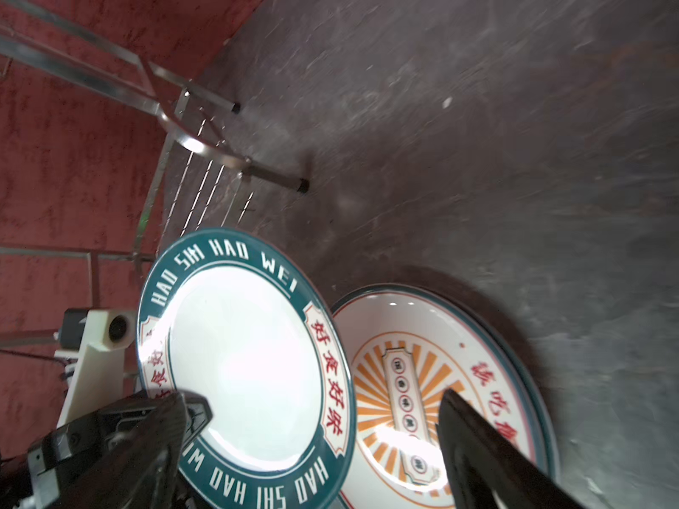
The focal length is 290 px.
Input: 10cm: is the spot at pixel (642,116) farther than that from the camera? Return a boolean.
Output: true
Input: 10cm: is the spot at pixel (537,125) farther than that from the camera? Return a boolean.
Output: true
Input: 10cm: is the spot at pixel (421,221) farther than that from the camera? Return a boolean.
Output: true
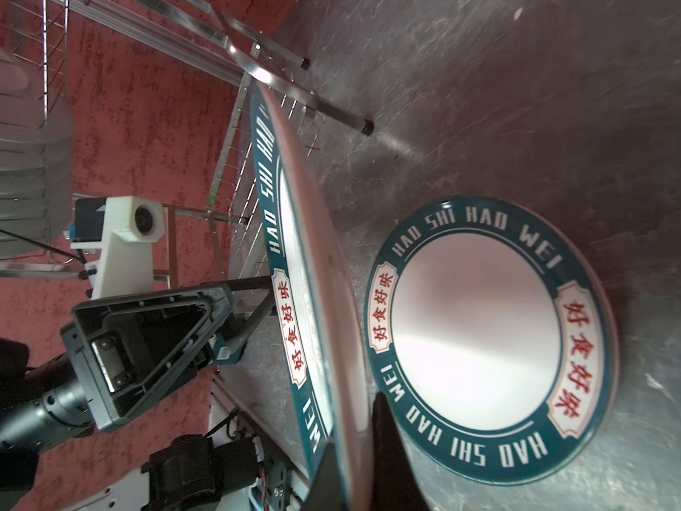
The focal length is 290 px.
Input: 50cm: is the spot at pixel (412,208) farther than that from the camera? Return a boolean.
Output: false
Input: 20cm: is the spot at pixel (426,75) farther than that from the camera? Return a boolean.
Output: true
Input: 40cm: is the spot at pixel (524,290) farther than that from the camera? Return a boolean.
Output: false
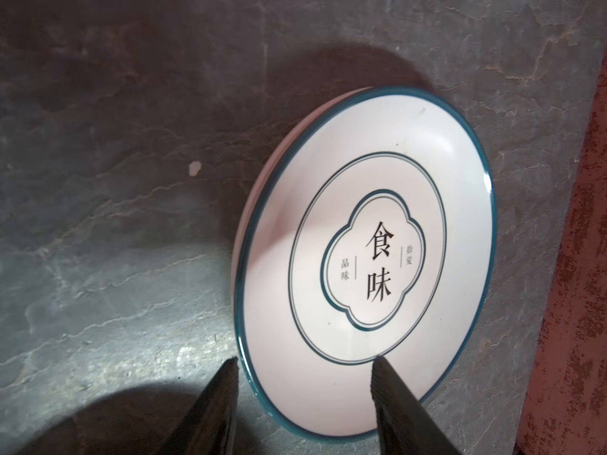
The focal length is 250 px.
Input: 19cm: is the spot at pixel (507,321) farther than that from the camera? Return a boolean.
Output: true
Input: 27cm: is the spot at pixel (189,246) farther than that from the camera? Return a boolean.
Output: false
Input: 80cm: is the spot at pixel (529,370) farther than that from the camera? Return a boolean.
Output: false
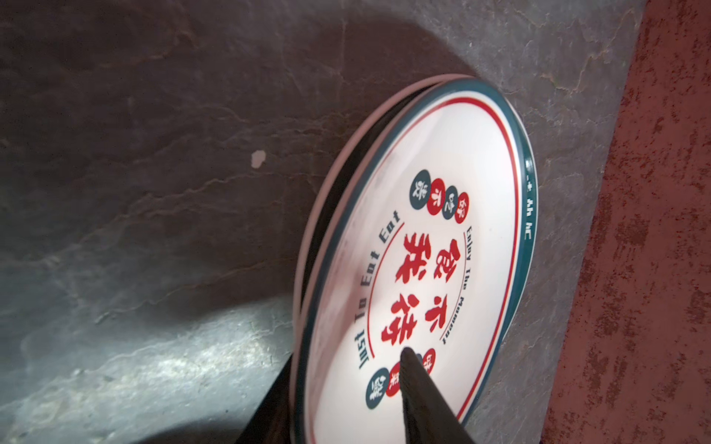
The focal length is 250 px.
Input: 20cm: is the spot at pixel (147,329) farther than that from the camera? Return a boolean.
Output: false
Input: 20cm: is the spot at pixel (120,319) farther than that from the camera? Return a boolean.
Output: false
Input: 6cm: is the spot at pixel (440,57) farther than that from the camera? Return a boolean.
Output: true
